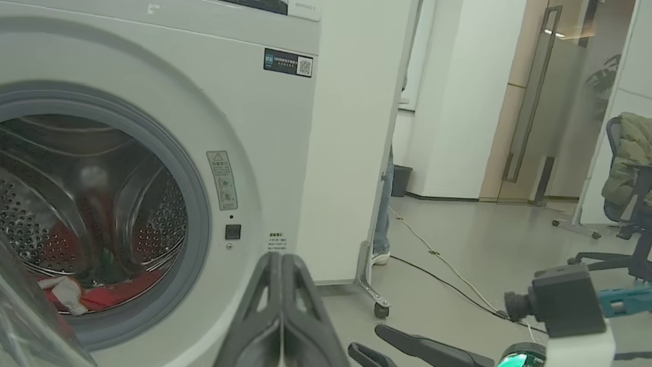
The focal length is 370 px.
Q: What's the camera depth reading for the point at (326,281)? Give it in centimetres. Digits only.
A: 127.3
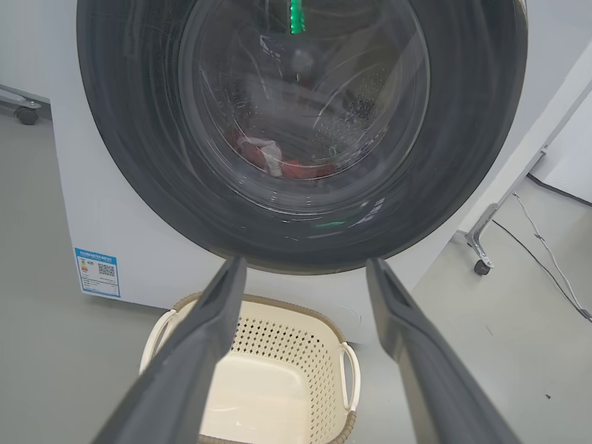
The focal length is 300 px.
Q: What's the camera depth reading for the point at (316,425)? Give it in centimetres. Digits only.
A: 44.1
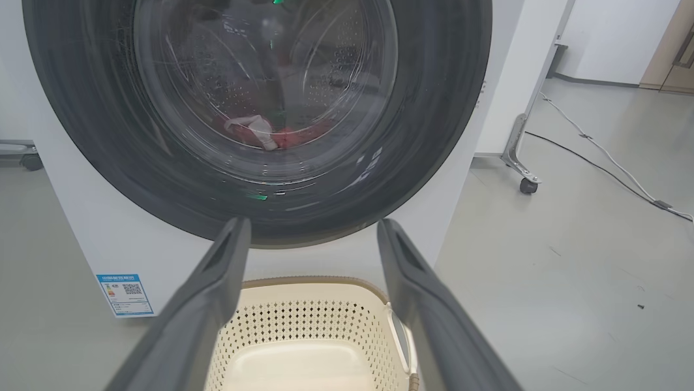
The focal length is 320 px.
Q: What's the camera depth reading for the point at (671,147)? Give it in centimetres. Digits only.
A: 167.4
